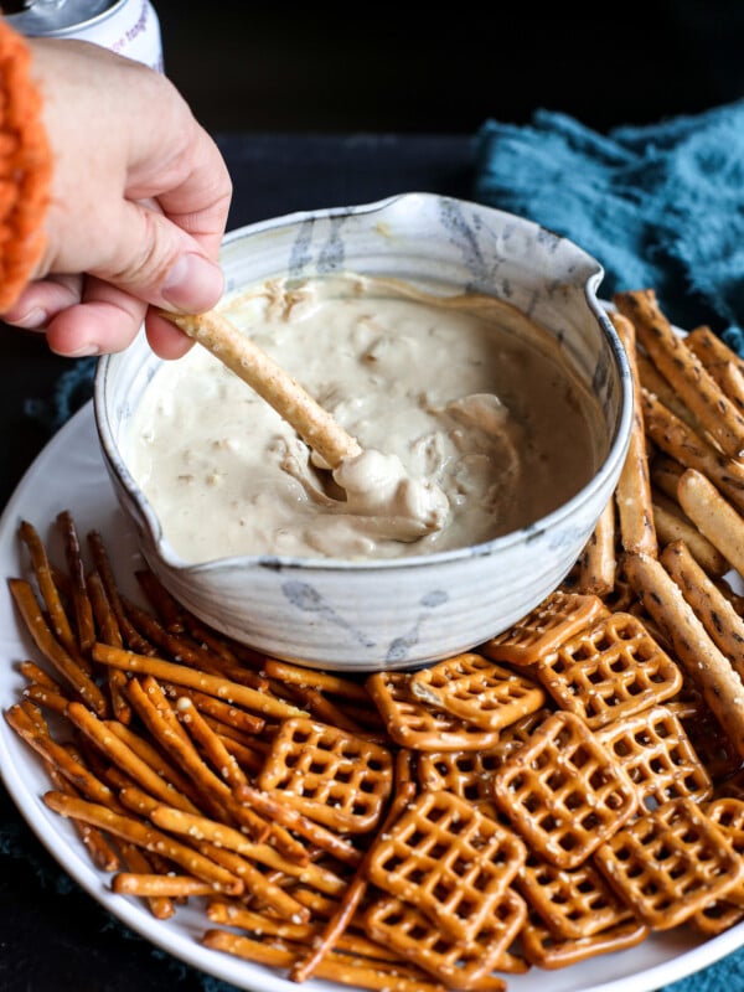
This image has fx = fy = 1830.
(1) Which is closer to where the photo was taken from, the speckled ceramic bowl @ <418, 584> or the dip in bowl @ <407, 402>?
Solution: speckled ceramic bowl
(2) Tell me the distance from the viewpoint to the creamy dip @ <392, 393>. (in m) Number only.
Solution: 0.536
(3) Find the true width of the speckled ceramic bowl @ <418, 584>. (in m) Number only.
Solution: 0.129
